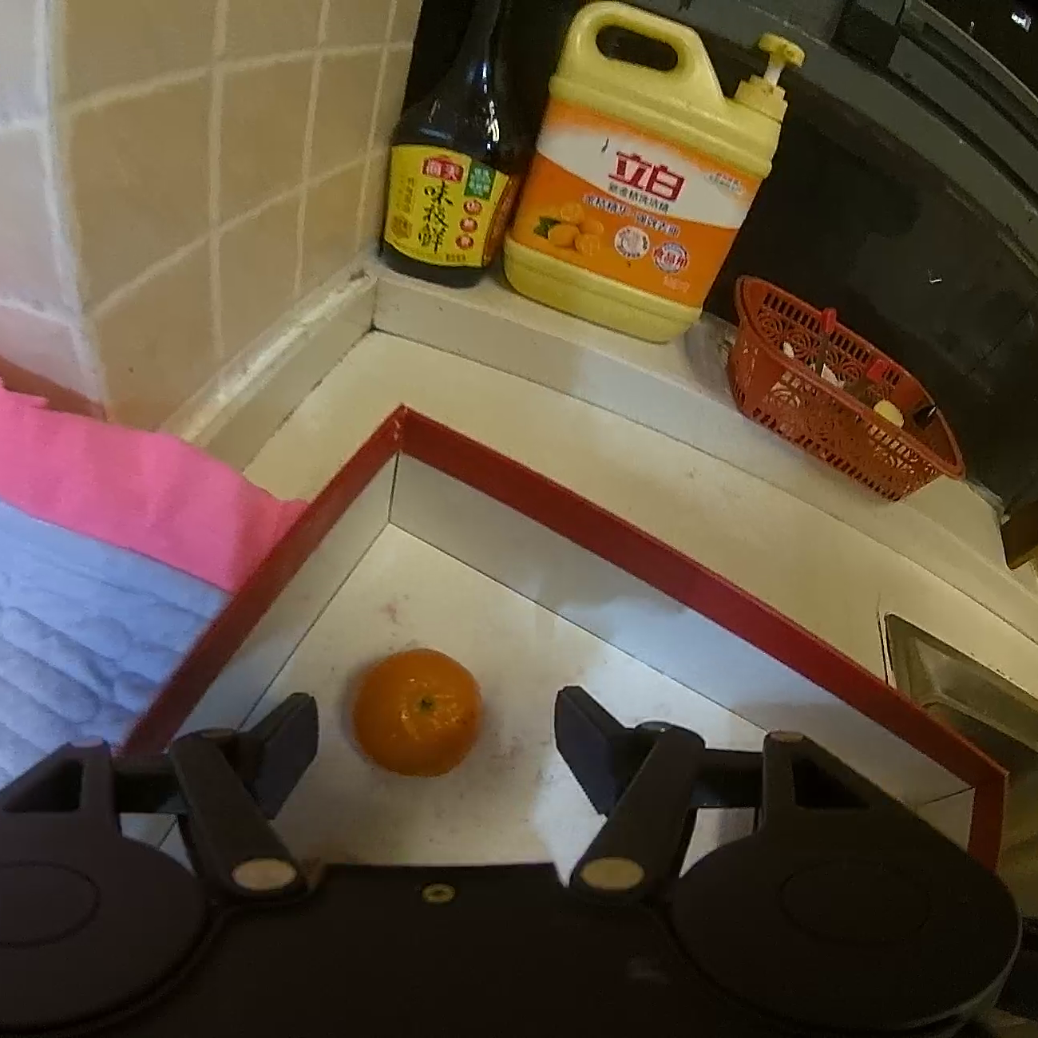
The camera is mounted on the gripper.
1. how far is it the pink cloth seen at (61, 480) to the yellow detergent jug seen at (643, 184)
About 0.342 meters.
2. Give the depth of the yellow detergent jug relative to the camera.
About 0.290 meters.
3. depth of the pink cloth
About 0.181 meters.
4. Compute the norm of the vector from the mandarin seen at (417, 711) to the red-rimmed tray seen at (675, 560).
About 0.094 meters.
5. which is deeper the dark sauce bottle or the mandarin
The dark sauce bottle.
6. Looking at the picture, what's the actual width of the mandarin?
About 0.042 meters.
